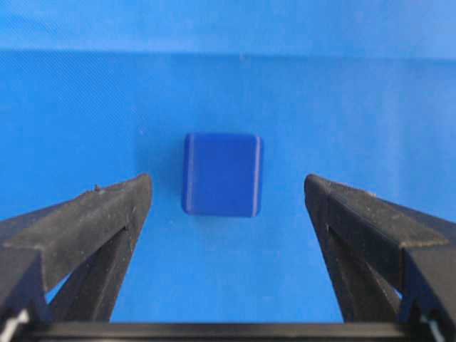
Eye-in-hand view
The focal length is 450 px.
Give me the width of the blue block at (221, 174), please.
3.7 cm.
